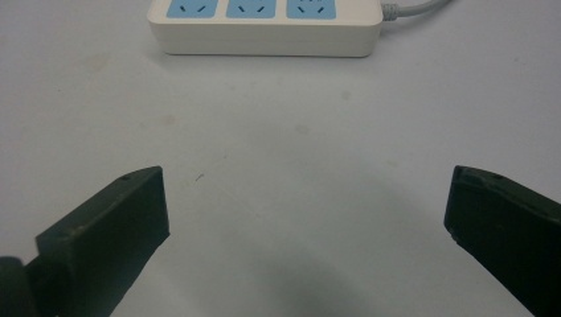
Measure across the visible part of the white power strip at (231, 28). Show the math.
Physical span ≈ 15.8 cm
Edges: (151, 28), (380, 28)
Span in pixels = 380 - 151 = 229 px
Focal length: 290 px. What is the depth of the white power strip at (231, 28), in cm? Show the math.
Depth = focal length × physical span / span in pixels = 290 × 15.8 / 229 = 20.0 cm
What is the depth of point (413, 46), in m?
0.222
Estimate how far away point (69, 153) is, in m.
0.177
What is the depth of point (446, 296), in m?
0.135
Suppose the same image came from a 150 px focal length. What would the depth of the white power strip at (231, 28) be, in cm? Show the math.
Depth = focal length × physical span / span in pixels = 150 × 15.8 / 229 = 10.3 cm
